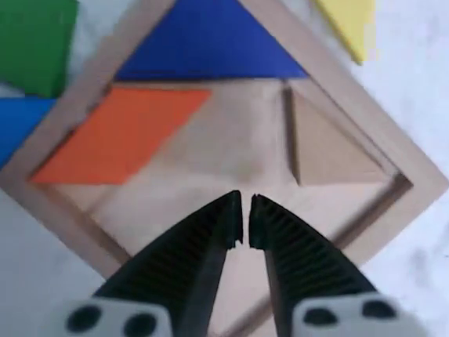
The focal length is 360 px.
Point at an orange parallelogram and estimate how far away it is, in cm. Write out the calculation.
Location: (121, 133)
Edges: (94, 108), (148, 161)
Apparent size = √((148 − 94)² + (161 − 108)²) = 76 px
Real size ≈ 2.6 cm
Depth = focal length × real size / apparent size = 360 × 2.6 / 76 = 12.3 cm
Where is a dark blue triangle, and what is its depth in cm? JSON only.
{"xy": [208, 38], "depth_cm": 12.1}
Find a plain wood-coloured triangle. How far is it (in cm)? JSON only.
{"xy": [328, 150], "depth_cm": 13.1}
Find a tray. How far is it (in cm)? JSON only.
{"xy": [367, 117], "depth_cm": 12.6}
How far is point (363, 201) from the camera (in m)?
0.136
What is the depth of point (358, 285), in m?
0.081
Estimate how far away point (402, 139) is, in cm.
12.7
